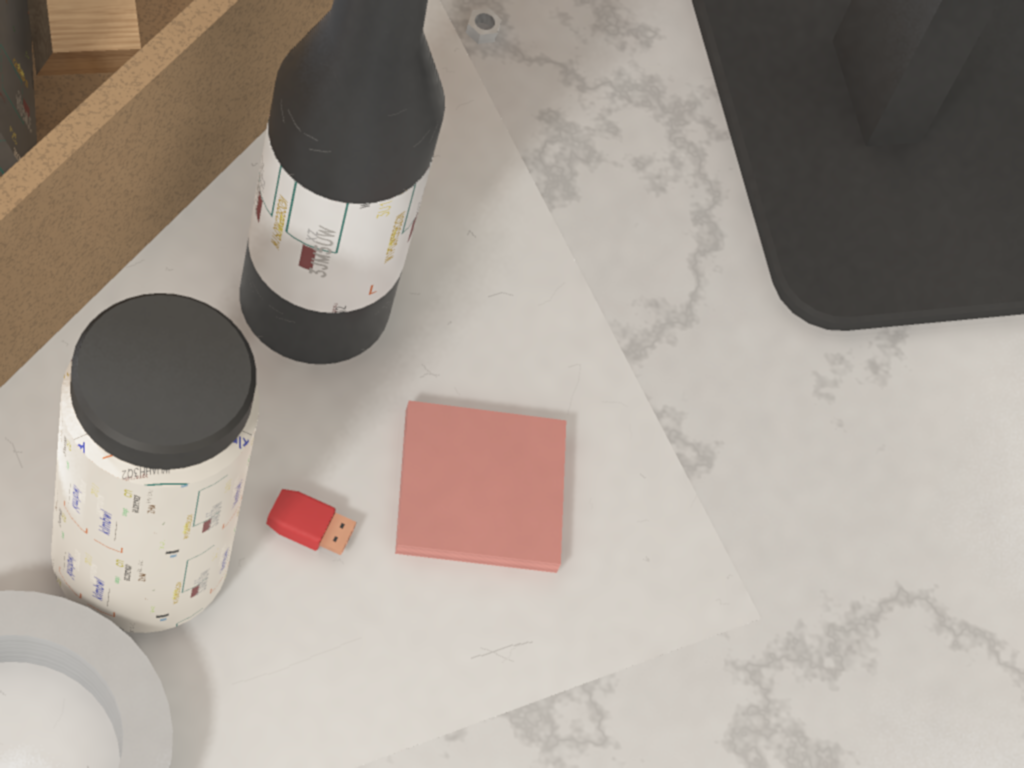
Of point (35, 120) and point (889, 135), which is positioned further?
point (889, 135)

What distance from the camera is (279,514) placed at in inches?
38.56

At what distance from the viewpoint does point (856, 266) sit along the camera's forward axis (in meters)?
1.081

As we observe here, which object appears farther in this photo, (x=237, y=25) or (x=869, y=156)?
(x=869, y=156)

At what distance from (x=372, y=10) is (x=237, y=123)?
19.4 cm

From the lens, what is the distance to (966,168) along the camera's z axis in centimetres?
111.5

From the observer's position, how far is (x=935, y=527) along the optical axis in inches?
40.89

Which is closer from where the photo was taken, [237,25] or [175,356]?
[175,356]

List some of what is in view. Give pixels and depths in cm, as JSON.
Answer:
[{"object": "jar", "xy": [152, 460], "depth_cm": 84.0}, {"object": "nut", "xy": [486, 19], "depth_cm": 111.7}]

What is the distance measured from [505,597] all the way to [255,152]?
21.5 cm

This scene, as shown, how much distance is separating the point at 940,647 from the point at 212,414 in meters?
0.323

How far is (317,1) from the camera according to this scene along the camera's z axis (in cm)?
102.9

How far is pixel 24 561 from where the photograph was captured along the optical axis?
0.963 meters

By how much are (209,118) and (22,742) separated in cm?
24.7

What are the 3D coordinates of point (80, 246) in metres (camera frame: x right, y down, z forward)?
(-0.159, -0.051, 0.973)

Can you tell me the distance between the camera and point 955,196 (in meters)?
1.107

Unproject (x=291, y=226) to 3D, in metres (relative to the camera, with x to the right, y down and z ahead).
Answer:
(-0.079, -0.057, 0.949)

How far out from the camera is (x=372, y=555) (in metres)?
0.989
